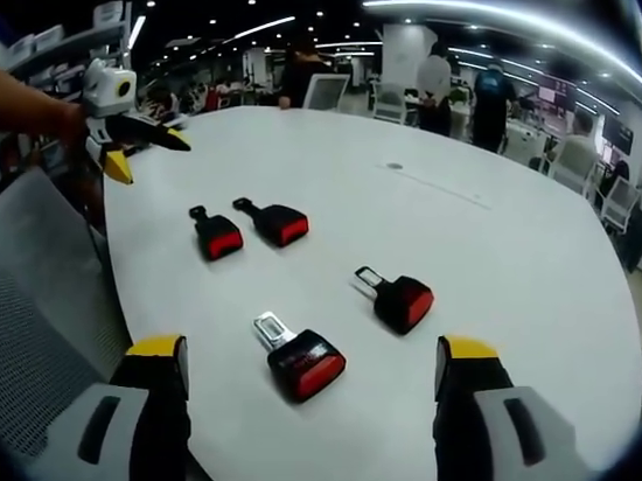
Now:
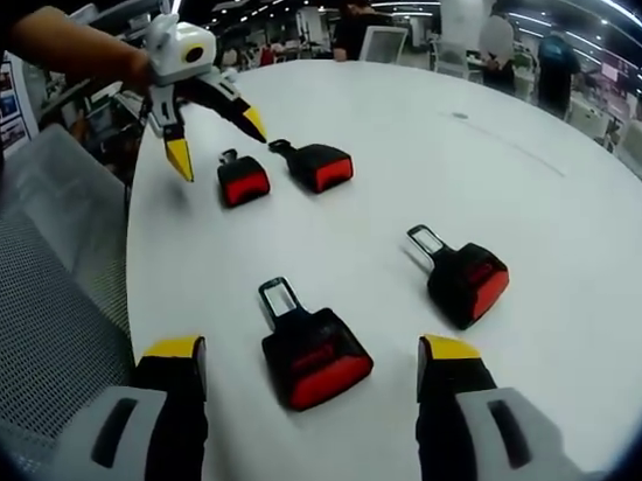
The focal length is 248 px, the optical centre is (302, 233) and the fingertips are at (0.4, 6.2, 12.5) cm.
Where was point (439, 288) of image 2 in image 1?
[382, 309]
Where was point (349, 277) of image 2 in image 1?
[316, 307]
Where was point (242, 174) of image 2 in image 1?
[219, 233]
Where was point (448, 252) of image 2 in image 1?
[386, 284]
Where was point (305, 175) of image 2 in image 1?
[269, 232]
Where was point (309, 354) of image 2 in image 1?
[303, 358]
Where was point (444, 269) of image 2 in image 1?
[384, 296]
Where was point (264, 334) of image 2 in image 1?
[266, 353]
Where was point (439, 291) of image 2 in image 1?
[382, 311]
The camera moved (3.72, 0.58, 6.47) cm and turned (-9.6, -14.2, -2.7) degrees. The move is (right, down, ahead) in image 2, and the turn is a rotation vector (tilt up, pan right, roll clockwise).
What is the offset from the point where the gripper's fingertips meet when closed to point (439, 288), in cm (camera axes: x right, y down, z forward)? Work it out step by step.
Match in image 1: (382, 309)
Lens distortion: too large to triangulate
Estimated depth ~ 14.5 cm
Right of the camera ~ 9.2 cm
Down from the camera ~ 3.7 cm
Offset = (right, down, depth) - fingertips = (9.2, 3.7, 14.5) - (0.4, 6.2, 12.5) = (8.8, -2.5, 2.0) cm
Between the fingers? no
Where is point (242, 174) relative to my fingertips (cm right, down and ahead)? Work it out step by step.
Match in image 1: (219, 233)
Lens distortion: small
Corrected for the turn = (219, 233) rotated by (9.6, 14.2, 2.7) degrees = (284, 190)
Disparity in x = 284 - 242 = 42 px
Pixels from centre = 284 - 302 = -18 px
Depth = (focal length * move right - pixels from centre * move ahead) / disparity = (248 * 3.72 - (-18) * 6.47) / 42 = (922.56 - (-116.46)) / 42 = 1039.02 / 42 = 24.7 cm
Right of the camera ~ -6.3 cm
Down from the camera ~ -6.2 cm
Offset = (right, down, depth) - fingertips = (-6.3, -6.2, 24.7) - (0.4, 6.2, 12.5) = (-6.7, -12.4, 12.2) cm
Between the fingers? no
